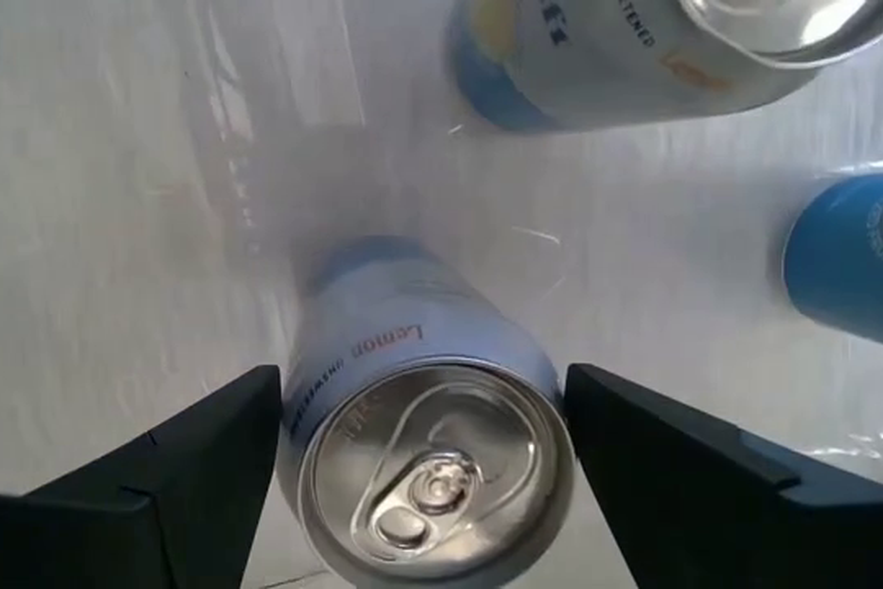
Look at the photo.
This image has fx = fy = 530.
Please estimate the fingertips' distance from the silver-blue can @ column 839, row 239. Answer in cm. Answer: ~19.7 cm.
